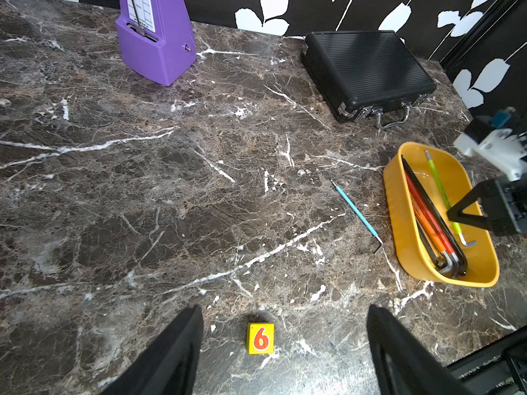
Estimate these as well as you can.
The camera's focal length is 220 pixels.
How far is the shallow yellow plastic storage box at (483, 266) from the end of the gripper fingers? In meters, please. 0.442m
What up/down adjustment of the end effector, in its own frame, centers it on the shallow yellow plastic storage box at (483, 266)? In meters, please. down by 0.189m
